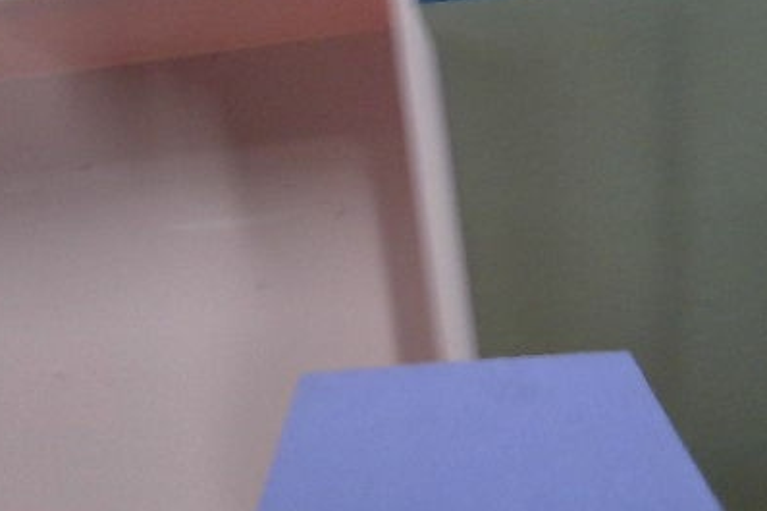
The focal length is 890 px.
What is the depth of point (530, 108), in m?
0.303
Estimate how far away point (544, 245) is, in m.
0.303
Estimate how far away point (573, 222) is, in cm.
30.1
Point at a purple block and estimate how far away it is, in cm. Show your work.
Pixel: (505, 479)
Edges: (268, 479), (702, 479)
Size in the image = 702 - 268 = 434 px
Real size ≈ 4.8 cm
Depth = focal length * real size / size in the image = 890 * 4.8 / 434 = 9.8 cm
